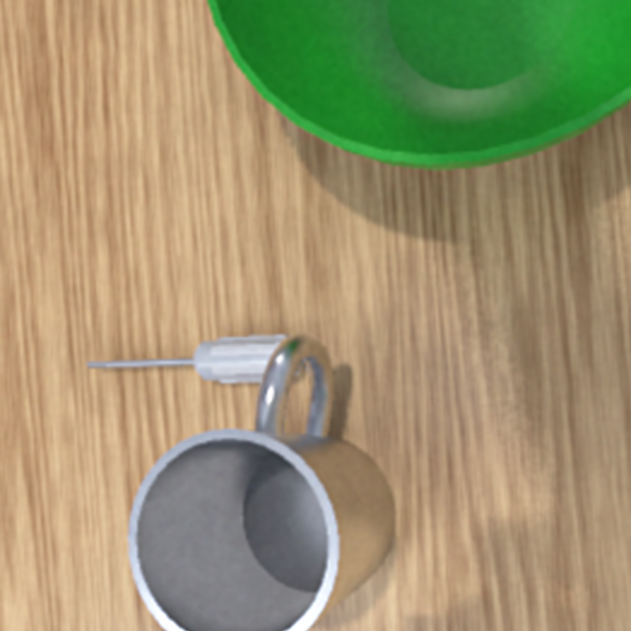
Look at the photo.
### Could you estimate how far the screwdriver located at (217, 360) is from the camera?
Approximately 29.0 centimeters.

### Work out how far the surface at (114, 309) is from the camera's viewpoint.
Approximately 33.2 centimeters.

### Which object has the greater depth, the surface at (251, 196) or the surface at (571, 278)?
The surface at (251, 196).

### How far is the surface at (10, 92) from me, looking through this camera?
Approximately 37.3 centimeters.

### camera distance: the mug located at (261, 521) less than the surface at (56, 391)?
Yes.

### I need to know which is nearer the camera, the surface at (191, 217) or the surface at (516, 567).
The surface at (516, 567).

